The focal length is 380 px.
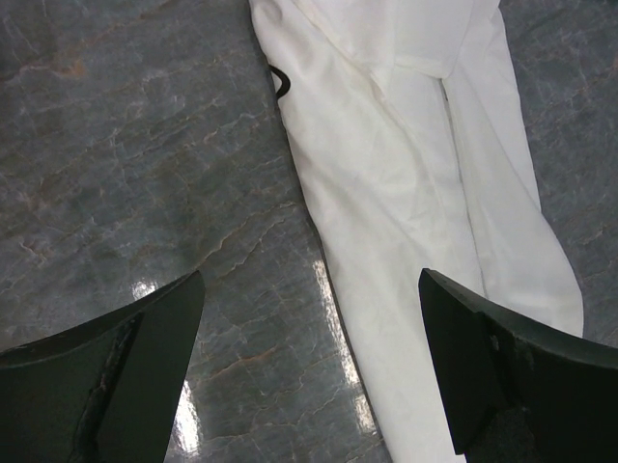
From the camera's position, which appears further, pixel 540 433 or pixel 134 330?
pixel 134 330

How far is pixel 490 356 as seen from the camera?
0.296ft

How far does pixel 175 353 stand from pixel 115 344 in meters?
0.04

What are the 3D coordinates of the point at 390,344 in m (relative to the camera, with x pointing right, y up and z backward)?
(0.068, -0.100, -0.338)

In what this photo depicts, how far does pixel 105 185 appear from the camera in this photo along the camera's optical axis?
287mm

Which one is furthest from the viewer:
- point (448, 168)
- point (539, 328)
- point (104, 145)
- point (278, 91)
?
point (448, 168)

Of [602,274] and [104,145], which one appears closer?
[104,145]

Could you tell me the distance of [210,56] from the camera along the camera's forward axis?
12.39 inches

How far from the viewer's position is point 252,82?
1.061ft

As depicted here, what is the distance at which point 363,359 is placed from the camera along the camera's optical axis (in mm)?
330

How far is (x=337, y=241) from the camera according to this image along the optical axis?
1.087ft

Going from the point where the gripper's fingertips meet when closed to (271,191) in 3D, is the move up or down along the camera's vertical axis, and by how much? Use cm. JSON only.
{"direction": "up", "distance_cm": 5.4}

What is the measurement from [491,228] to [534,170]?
0.09 meters

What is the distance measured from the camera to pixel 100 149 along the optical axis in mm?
288

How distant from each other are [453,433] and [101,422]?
0.10 meters

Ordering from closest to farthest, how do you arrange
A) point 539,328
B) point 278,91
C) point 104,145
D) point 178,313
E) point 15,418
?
1. point 15,418
2. point 539,328
3. point 178,313
4. point 104,145
5. point 278,91

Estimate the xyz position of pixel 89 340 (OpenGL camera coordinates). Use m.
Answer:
(-0.048, -0.023, -0.081)

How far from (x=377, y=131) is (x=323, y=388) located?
0.771 ft

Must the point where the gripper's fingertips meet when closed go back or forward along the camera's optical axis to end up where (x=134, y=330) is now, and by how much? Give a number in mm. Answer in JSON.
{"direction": "back", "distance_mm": 56}

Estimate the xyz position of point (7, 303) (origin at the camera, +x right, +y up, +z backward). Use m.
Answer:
(-0.218, -0.050, -0.266)

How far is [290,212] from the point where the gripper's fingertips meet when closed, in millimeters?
181

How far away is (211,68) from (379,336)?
272 millimetres

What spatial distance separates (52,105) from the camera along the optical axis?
0.920 ft

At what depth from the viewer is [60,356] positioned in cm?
6.9

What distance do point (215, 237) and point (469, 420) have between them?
0.802ft

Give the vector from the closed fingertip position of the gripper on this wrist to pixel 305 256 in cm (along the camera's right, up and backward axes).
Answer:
(-0.6, -0.1, -17.9)
